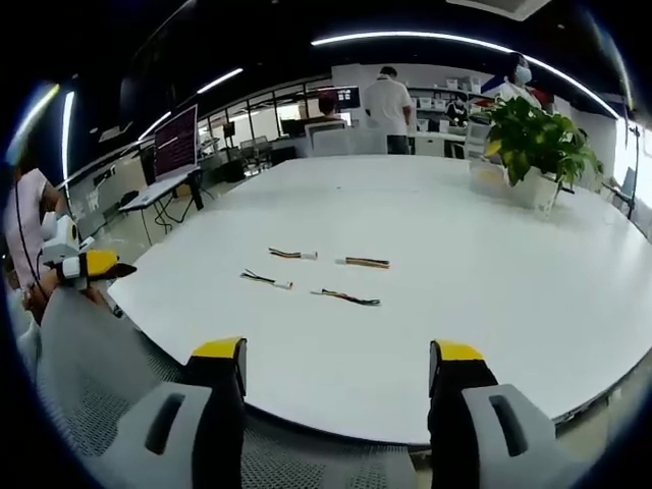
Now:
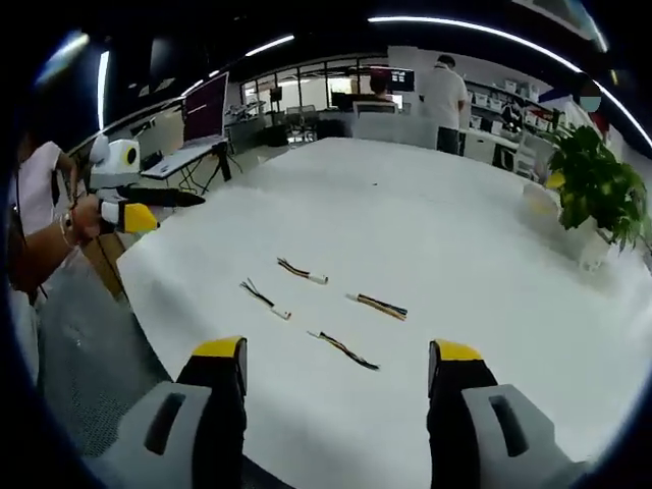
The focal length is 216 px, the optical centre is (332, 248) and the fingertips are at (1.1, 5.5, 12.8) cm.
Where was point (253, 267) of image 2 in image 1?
[247, 259]
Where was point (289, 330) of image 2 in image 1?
[293, 295]
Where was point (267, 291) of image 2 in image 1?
[266, 274]
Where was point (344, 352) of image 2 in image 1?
[346, 299]
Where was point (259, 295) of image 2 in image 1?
[259, 278]
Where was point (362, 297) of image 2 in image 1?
[349, 259]
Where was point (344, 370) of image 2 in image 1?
[347, 312]
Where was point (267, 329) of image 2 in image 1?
[273, 299]
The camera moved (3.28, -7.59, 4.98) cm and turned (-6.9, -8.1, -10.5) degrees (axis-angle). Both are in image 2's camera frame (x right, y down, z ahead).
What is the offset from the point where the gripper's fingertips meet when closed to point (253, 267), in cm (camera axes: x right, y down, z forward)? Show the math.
Match in image 1: (247, 259)
Lens distortion: small
With the camera's turn undone = (247, 259) rotated by (6.9, 8.1, 10.5) degrees = (282, 221)
Disparity in y = 221 - 267 = -46 px
Pixels from centre = 221 - 248 = -27 px
Depth = (focal length · move down - pixels from centre · move ahead) / disparity = (216 · (-7.59) - (-27) · 4.98) / (-46) = (-1639.44 - (-134.46)) / (-46) = -1504.98 / (-46) = 32.7 cm
Right of the camera ≈ -12.7 cm
Down from the camera ≈ 3.0 cm
Offset = (right, down, depth) - fingertips = (-12.7, 3.0, 32.7) - (1.1, 5.5, 12.8) = (-13.8, -2.5, 19.9) cm
Between the fingers? no
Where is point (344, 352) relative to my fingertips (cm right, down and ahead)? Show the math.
Match in image 1: (346, 299)
Lens distortion: too large to triangulate
Depth by eye ≈ 21.5 cm
Right of the camera ≈ 1.3 cm
Down from the camera ≈ 11.3 cm
Offset = (right, down, depth) - fingertips = (1.3, 11.3, 21.5) - (1.1, 5.5, 12.8) = (0.2, 5.8, 8.7) cm
Between the fingers? no
